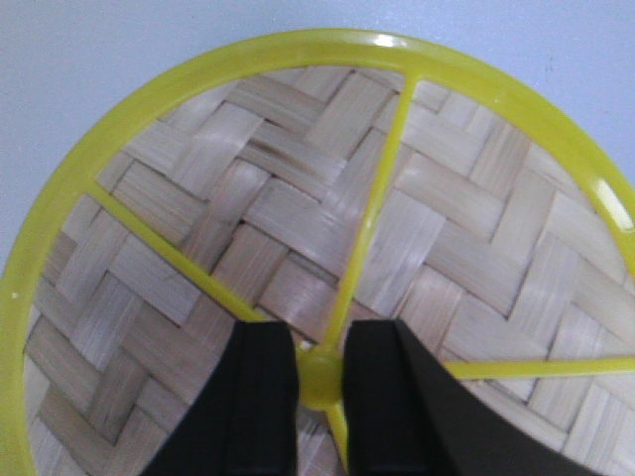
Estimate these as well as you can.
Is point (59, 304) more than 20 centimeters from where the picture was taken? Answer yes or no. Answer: No.
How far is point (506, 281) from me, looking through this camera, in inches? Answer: 6.1 inches.
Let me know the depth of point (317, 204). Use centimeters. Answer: 15.9 centimeters.
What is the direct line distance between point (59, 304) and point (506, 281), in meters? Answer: 0.143 meters.
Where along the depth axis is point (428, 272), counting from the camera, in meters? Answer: 0.153 meters.
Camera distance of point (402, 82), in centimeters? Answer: 17.7 centimeters.
